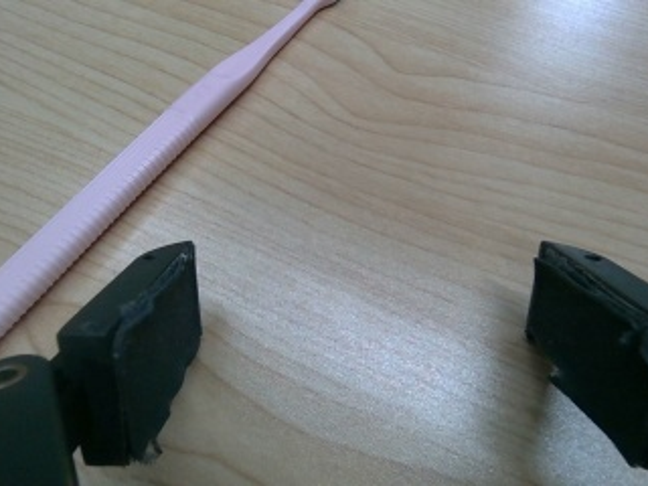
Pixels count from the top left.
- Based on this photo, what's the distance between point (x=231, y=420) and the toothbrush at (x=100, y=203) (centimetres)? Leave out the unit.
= 6.9
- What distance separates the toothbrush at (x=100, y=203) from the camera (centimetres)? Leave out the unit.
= 12.0
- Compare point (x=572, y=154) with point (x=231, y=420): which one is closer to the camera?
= point (x=231, y=420)
